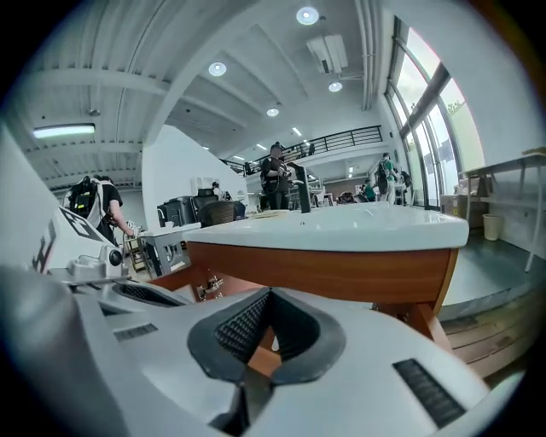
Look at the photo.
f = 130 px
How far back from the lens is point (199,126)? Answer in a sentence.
The depth at point (199,126) is 5.09 m.
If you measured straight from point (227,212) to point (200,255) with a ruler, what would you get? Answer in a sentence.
Measured point to point, point (227,212) and point (200,255) are 1.18 m apart.
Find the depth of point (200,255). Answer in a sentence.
Point (200,255) is at a depth of 0.32 m.
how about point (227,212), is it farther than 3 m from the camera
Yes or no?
no
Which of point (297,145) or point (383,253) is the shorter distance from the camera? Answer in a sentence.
For point (297,145) versus point (383,253), closer to the camera is point (383,253).
